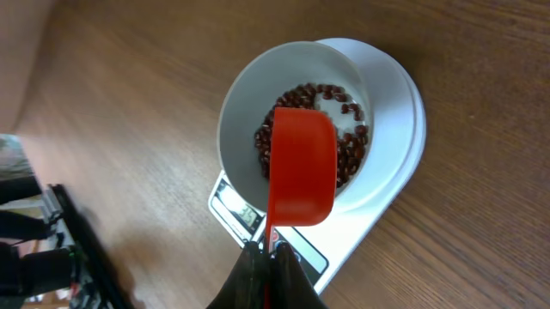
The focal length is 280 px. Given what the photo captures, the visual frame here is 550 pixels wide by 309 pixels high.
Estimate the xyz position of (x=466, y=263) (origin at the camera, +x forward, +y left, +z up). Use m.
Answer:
(0.197, -0.138, -0.078)

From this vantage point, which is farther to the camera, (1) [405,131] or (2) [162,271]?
(2) [162,271]

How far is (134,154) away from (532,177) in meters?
0.463

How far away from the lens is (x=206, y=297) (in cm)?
32.7

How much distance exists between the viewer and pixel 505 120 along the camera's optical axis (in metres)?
0.193

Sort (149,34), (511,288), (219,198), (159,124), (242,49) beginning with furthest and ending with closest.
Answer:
(149,34), (159,124), (242,49), (219,198), (511,288)

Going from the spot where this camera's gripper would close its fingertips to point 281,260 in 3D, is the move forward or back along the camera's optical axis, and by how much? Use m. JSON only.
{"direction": "back", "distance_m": 0.017}

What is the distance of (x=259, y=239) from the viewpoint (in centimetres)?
27.4

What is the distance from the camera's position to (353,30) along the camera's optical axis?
0.260 meters

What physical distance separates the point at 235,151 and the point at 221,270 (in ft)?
0.544

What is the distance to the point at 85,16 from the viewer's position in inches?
23.04

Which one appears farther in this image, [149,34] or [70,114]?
[70,114]

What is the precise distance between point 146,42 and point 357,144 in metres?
0.402

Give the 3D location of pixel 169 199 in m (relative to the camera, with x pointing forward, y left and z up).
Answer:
(0.380, 0.140, -0.062)

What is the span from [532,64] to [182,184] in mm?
361

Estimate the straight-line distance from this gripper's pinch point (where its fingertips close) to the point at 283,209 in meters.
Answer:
0.016

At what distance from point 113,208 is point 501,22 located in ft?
1.746

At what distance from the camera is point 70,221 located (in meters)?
0.503

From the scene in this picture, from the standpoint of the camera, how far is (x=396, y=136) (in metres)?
0.196

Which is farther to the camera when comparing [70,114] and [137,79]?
[70,114]

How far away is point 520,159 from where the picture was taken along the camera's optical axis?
0.187m

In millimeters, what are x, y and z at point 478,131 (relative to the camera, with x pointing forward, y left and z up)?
(201, -149, 16)

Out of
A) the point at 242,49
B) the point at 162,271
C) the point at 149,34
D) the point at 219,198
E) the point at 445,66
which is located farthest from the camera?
the point at 149,34

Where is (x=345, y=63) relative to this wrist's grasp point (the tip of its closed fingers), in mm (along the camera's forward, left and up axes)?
(82, -46, 93)

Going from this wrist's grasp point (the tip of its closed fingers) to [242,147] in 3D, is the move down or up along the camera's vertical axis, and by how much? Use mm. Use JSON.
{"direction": "up", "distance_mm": 41}

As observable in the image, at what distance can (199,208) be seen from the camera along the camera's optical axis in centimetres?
34.7

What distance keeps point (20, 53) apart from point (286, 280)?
0.949 m
